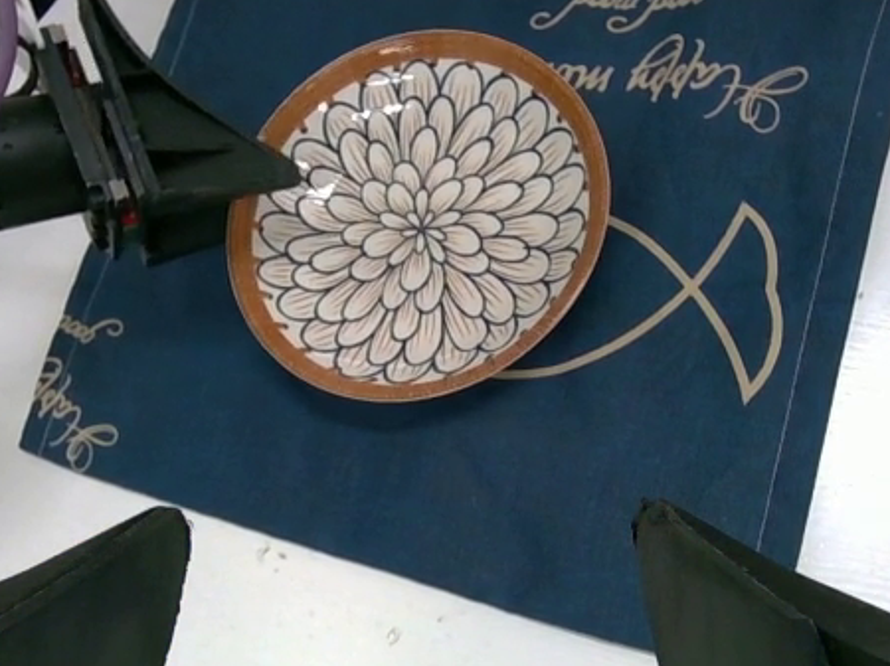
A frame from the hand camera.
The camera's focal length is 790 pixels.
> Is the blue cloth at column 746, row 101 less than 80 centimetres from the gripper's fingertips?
yes
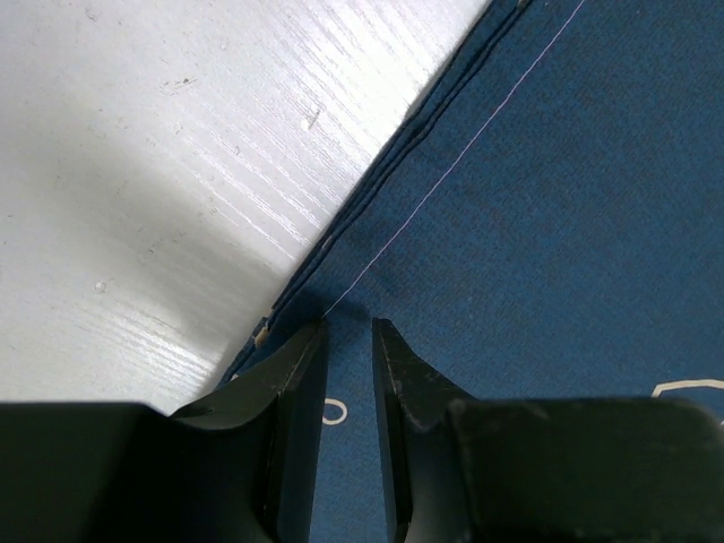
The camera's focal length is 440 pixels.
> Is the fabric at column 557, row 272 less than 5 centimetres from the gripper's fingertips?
no
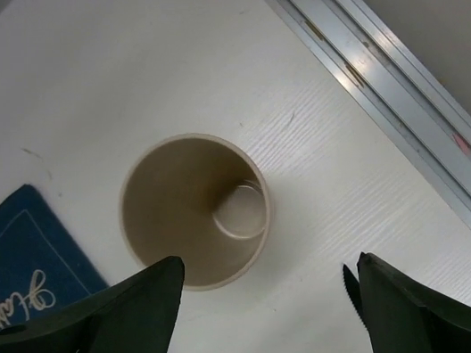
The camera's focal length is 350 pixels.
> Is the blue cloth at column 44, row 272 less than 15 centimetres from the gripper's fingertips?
no
